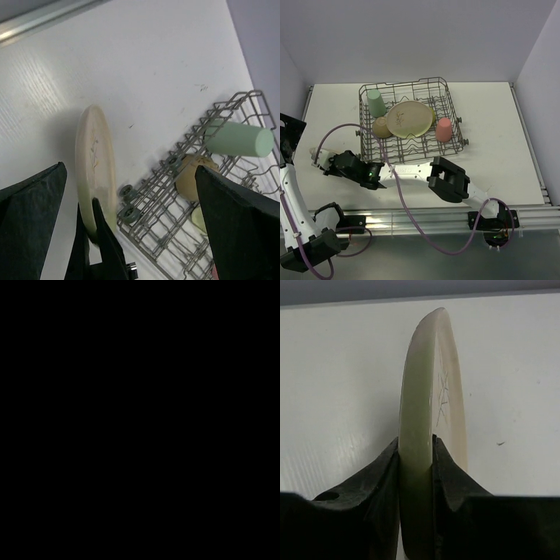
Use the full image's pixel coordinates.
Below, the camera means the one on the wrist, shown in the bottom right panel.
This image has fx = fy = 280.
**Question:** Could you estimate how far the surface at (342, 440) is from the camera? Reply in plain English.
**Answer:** Approximately 278 mm.

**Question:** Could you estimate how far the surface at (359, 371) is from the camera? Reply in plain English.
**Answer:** Approximately 310 mm.

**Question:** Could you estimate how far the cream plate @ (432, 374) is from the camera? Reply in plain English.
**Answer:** Approximately 124 mm.

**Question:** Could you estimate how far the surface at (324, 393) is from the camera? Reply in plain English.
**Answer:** Approximately 290 mm.

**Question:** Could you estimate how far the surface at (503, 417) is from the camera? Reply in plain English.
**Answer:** Approximately 346 mm.

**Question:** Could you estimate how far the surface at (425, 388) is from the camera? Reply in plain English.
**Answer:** Approximately 120 mm.

